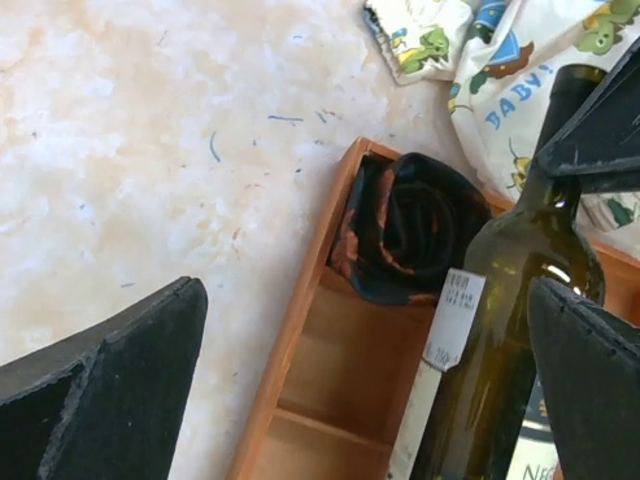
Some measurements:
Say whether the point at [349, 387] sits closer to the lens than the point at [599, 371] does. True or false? False
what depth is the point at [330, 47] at Close to 0.417 metres.
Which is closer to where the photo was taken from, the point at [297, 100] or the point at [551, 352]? the point at [551, 352]
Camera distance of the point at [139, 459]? Maybe 0.112 metres.
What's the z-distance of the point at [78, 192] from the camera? That's 0.360 metres.
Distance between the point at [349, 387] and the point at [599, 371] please approx 0.273 metres
